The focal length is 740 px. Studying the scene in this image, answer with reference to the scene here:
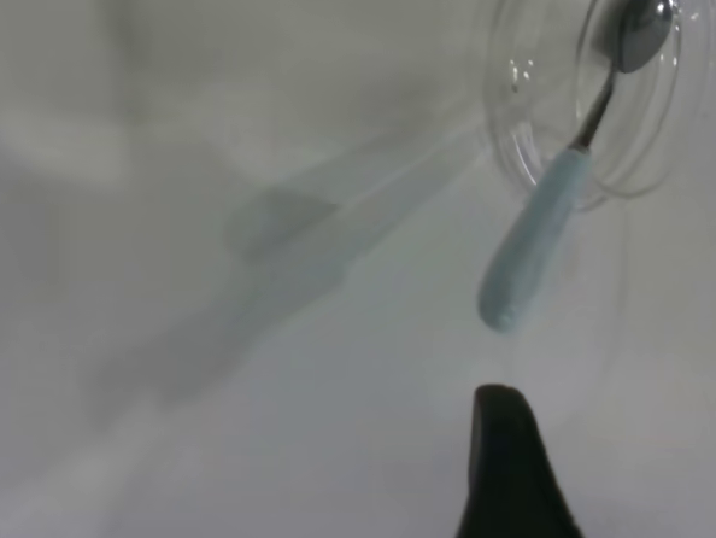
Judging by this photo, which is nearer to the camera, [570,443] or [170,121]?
[170,121]

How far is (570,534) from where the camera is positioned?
84 millimetres

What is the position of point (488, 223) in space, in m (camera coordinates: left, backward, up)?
(-0.042, -0.234, 0.014)

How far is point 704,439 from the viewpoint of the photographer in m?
0.397

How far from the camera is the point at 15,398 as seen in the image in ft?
0.501

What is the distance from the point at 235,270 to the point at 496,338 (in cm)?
11.0

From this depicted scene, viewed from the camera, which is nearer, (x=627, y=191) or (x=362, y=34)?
(x=362, y=34)

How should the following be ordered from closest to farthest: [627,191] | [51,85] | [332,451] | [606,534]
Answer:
[51,85], [332,451], [627,191], [606,534]

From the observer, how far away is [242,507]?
7.90 inches

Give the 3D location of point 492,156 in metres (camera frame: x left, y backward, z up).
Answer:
(-0.041, -0.226, 0.035)

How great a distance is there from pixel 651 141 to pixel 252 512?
19.6 centimetres

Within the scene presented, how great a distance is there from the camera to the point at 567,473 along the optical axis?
1.026ft

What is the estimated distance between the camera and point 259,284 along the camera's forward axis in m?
0.184

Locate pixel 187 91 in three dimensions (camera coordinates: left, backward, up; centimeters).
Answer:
(3.6, -15.9, 3.8)

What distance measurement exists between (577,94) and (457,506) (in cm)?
14.9

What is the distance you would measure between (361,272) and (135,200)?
0.227ft

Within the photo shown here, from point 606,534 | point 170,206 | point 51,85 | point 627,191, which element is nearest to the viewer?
point 51,85

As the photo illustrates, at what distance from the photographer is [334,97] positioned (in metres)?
0.183

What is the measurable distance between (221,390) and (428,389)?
7.8cm

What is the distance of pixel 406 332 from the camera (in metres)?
0.224

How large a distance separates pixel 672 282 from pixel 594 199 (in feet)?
0.269

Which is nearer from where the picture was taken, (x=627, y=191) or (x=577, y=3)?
(x=577, y=3)

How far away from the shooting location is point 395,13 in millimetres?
188
